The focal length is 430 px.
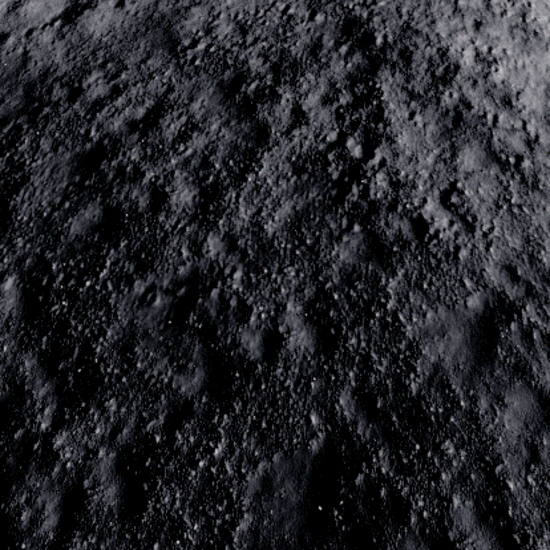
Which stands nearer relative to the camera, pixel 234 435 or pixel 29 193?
pixel 234 435

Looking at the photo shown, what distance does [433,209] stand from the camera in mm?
9612

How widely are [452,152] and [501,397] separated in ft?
18.7

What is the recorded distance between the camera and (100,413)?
777 cm

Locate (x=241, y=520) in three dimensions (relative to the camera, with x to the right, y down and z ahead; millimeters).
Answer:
(-557, 3839, 7224)

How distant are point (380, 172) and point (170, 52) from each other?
21.9 feet

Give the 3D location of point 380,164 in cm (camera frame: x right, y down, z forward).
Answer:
(252, -270, 1005)

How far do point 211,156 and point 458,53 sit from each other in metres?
8.02

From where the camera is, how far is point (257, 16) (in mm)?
11985

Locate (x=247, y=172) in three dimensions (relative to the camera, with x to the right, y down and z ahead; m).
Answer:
(-0.65, -2.46, 9.77)

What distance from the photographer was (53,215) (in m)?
9.18

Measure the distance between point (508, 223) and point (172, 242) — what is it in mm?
7418

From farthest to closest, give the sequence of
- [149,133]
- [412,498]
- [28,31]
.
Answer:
1. [28,31]
2. [149,133]
3. [412,498]

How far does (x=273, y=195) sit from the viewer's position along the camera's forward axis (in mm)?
9546

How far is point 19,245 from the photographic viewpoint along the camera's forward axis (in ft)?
29.2

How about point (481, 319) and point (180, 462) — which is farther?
point (481, 319)

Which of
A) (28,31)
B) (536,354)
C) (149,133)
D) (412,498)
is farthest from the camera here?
(28,31)

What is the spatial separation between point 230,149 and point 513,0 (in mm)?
11484

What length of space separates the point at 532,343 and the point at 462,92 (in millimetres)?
6854

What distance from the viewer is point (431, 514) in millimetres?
7281

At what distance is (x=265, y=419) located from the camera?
7779 mm

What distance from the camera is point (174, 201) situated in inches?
371

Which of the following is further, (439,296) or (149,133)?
(149,133)
